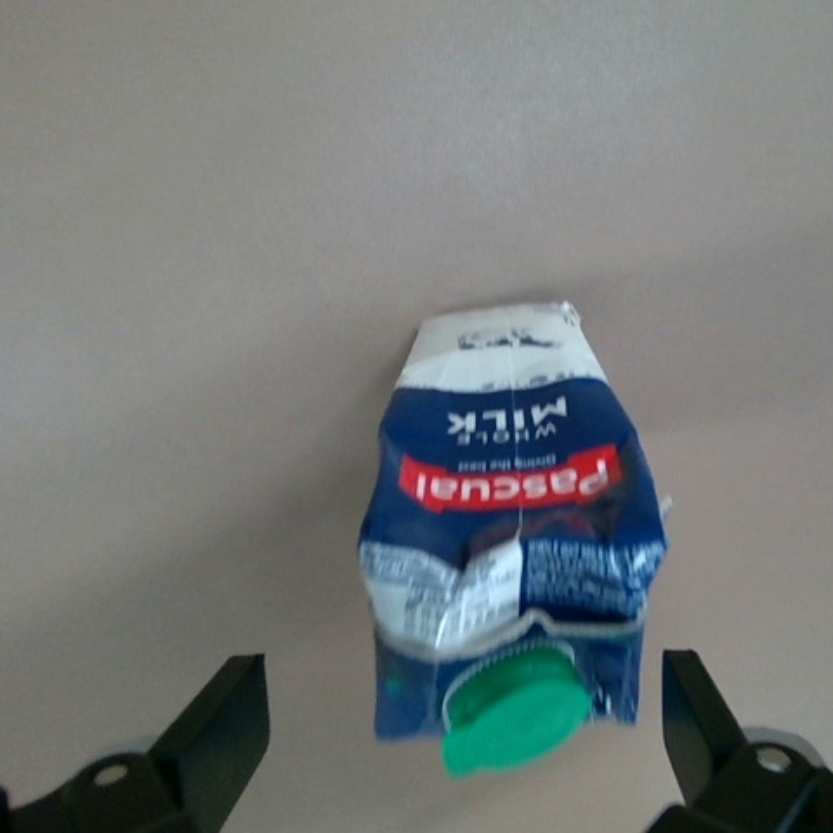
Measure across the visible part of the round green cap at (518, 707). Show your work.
Physical size ≈ 3.2 cm
Edge pixels: (443, 745), (578, 678)
Size in the image = √((578 − 443)² + (745 − 678)²) = 151 px
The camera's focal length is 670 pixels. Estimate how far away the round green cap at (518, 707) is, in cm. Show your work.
Distance = focal length × physical size ÷ size in the image = 670 × 3.2 ÷ 151 = 14.2 cm
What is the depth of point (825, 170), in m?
0.32
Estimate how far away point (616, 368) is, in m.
0.34
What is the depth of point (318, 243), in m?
0.31
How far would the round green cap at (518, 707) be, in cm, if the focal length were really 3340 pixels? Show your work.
Distance = focal length × physical size ÷ size in the image = 3340 × 3.2 ÷ 151 = 70.8 cm
